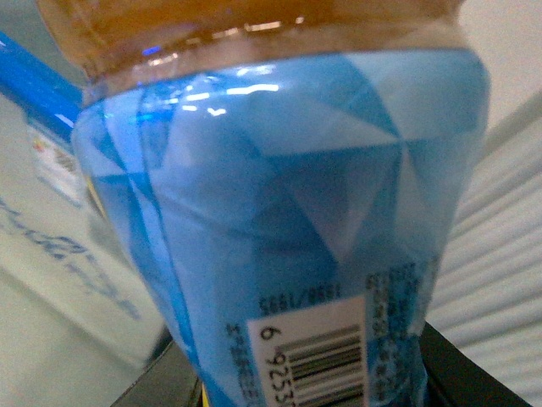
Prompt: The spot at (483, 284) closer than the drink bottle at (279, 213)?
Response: No

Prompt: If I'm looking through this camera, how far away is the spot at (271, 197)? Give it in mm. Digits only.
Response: 71

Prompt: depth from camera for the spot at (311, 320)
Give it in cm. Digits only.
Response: 6.5

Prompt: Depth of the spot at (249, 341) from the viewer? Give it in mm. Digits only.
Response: 66

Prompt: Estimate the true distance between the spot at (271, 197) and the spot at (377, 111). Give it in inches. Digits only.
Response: 1.4

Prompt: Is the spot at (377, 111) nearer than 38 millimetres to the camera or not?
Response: No

